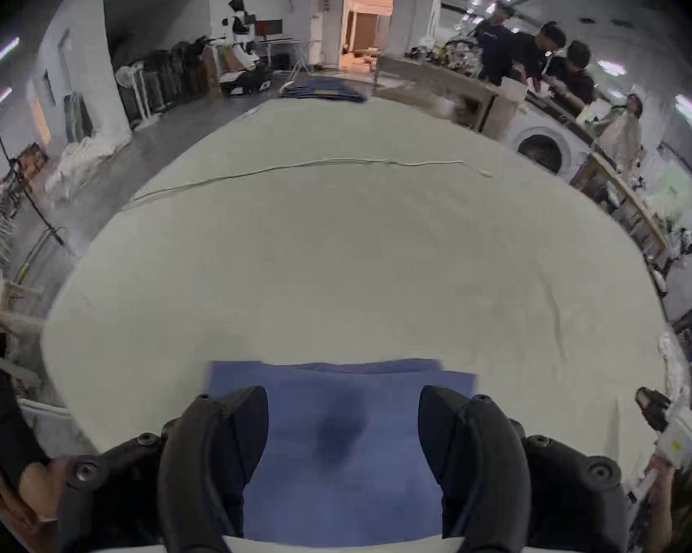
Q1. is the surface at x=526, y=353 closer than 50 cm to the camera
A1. yes

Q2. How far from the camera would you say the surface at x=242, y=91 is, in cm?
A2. 228.7 cm

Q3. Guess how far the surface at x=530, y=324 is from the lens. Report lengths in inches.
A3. 10.4 in

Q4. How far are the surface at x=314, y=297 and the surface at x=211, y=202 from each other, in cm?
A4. 22.0 cm

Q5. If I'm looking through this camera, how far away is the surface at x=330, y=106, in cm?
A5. 56.5 cm

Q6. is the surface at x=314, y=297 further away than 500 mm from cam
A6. no

